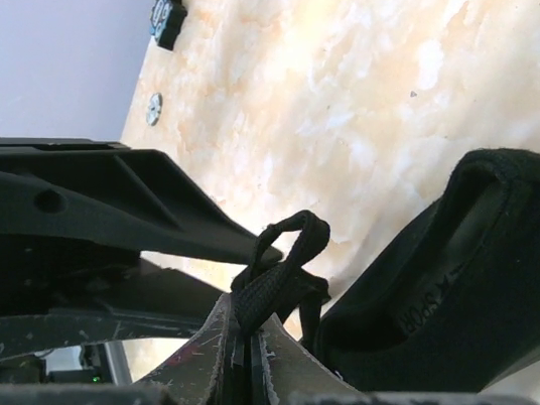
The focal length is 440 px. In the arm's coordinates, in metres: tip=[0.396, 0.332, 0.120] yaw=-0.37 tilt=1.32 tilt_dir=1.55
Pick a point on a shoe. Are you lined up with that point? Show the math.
Shoe: pixel (505, 271)
Spot straight below the gripper: (348, 312)
Gap right in the picture: about 0.067 m
Gap up in the picture: about 0.004 m
Picture right, in the arm's axes = (cos(yaw), sin(yaw)) = (cos(-0.37), sin(-0.37)) = (0.932, -0.362)
Picture up, in the arm's axes = (-sin(yaw), cos(yaw)) = (0.362, 0.932)
Move = gap right * picture right + gap up * picture up = 0.067 * (0.932, -0.362) + 0.004 * (0.362, 0.932) = (0.064, -0.021) m
New position = tip + move = (0.396, 0.332) + (0.064, -0.021) = (0.460, 0.311) m
Length of the move = sqrt(0.064^2 + (-0.021)^2) = 0.067 m
Lined up (within 0.02 m)? 0.067 >= 0.02, so no
